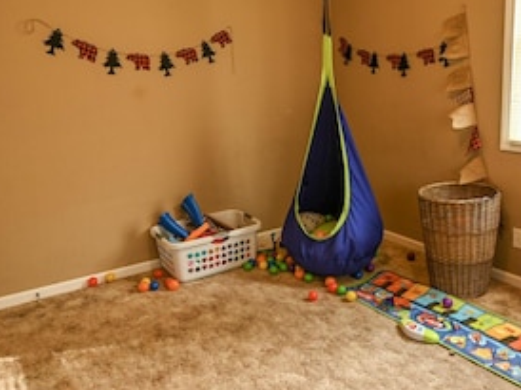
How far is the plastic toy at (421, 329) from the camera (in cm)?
233.4
